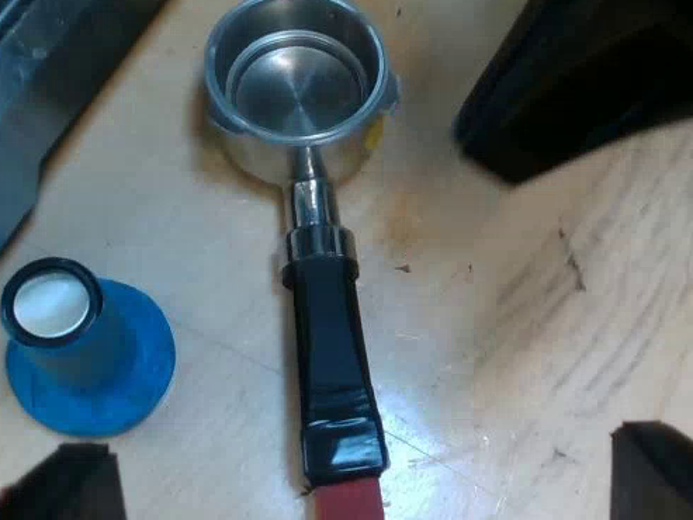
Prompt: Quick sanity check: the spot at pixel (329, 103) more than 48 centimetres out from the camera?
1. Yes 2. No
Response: 2

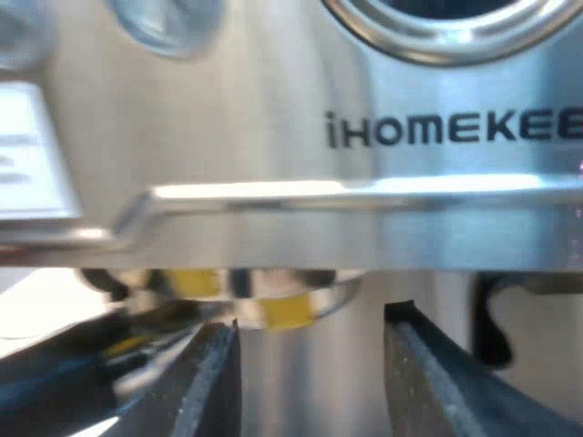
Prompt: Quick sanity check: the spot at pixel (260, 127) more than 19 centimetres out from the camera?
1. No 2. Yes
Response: 1

